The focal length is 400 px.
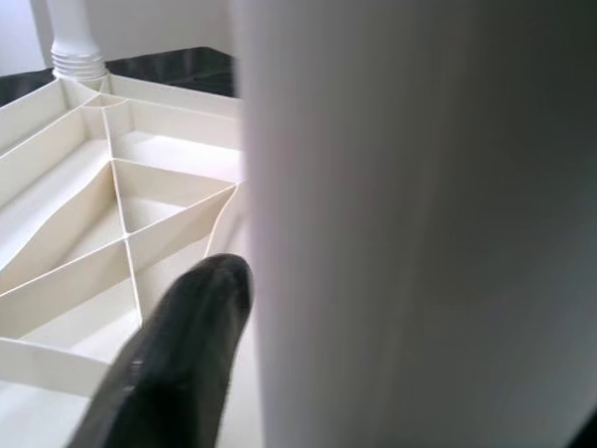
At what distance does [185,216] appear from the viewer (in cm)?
27.5

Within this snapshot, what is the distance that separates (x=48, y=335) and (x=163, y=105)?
247 millimetres

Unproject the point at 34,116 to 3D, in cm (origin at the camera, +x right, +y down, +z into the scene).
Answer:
(-23.8, -9.7, 35.7)

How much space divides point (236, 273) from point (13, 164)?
11.44 inches

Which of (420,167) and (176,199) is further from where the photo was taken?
(176,199)

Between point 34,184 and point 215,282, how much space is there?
0.941 feet

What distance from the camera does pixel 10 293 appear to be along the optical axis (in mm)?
196

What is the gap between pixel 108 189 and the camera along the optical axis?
0.291m

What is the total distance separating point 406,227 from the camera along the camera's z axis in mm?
57

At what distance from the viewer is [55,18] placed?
1.199 feet

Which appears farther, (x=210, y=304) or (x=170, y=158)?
(x=170, y=158)

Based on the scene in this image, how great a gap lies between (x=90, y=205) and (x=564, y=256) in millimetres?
287

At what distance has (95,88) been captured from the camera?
0.389 m

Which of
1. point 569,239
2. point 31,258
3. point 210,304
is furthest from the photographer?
point 31,258

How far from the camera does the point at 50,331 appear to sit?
198 mm

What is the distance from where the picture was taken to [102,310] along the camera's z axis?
0.709ft

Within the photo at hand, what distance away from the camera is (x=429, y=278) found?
0.193 feet

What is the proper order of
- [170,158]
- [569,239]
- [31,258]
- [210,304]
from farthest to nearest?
[170,158] → [31,258] → [210,304] → [569,239]

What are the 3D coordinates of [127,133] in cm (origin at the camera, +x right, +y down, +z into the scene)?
(-16.4, -8.6, 38.0)

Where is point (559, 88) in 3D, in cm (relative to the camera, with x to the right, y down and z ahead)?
(2.8, -1.4, 4.3)

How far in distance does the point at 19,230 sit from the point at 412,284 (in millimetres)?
274

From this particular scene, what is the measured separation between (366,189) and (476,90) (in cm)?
1.9

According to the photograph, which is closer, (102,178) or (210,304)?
(210,304)
